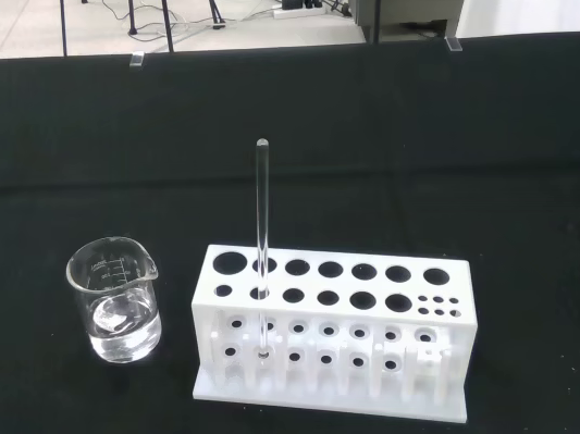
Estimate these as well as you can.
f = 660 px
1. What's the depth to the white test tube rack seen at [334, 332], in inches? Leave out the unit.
21.7
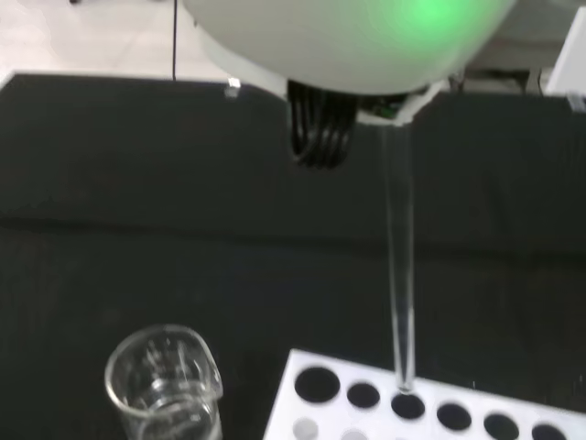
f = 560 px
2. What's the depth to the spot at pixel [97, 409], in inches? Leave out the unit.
17.7
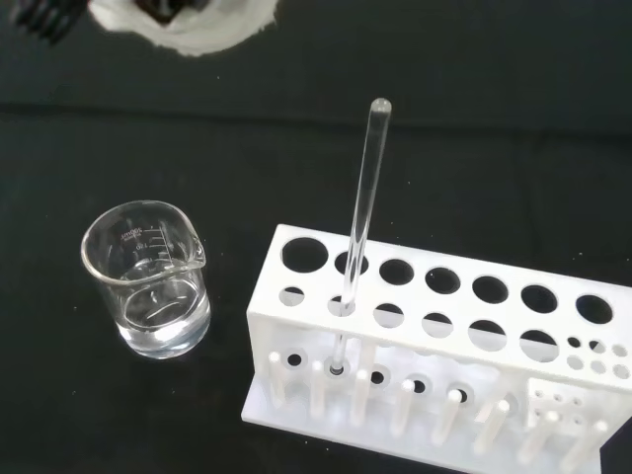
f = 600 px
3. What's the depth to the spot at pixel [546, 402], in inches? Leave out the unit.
15.6
